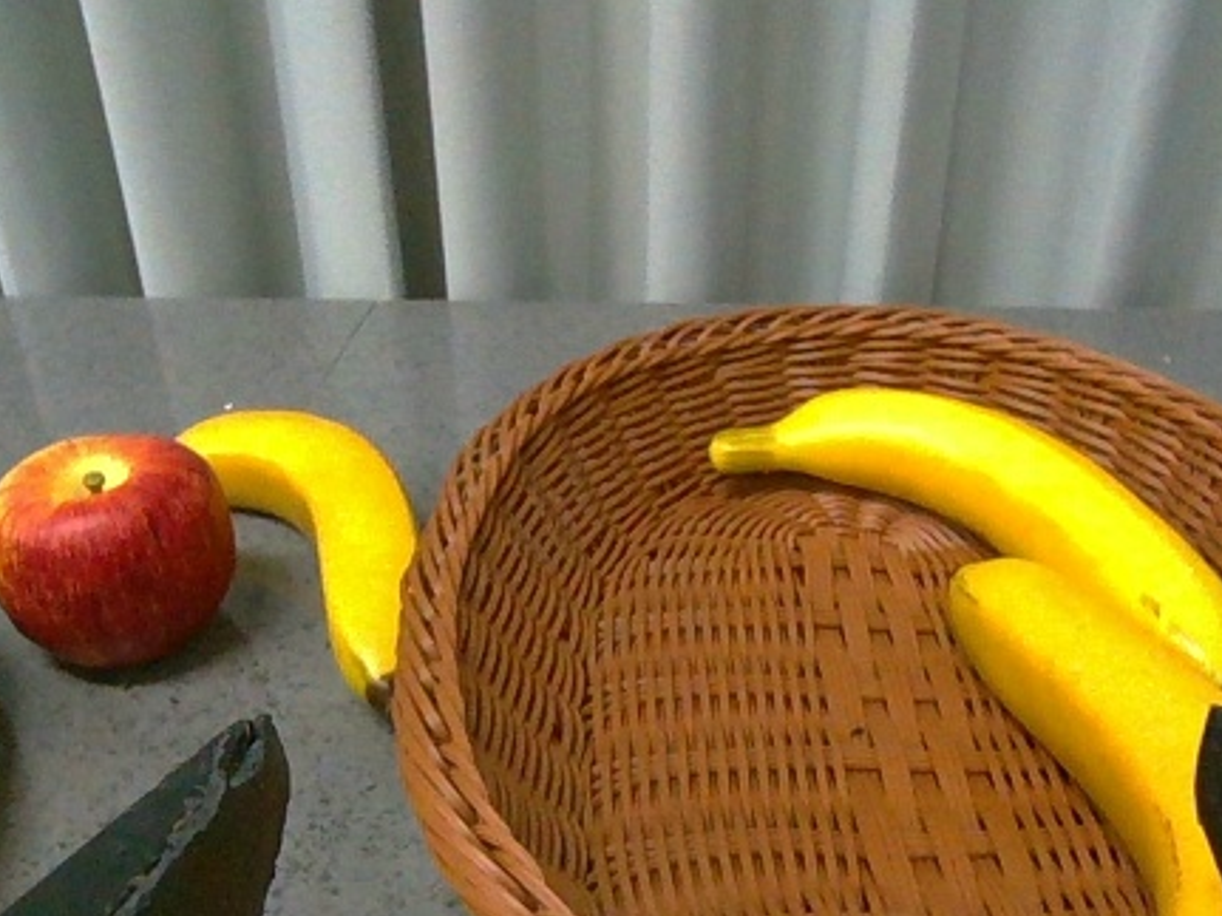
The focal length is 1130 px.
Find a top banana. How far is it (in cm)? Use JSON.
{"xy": [985, 466], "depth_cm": 38.0}
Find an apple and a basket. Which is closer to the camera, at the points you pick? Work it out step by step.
Apple: pixel (109, 528), depth ≈ 33.0 cm
Basket: pixel (718, 784), depth ≈ 30.0 cm
Comparison: 30.0 < 33.0
Closer to the camera: basket
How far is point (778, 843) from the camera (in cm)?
28.1
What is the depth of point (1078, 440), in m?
0.399
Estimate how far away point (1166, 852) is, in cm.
24.1
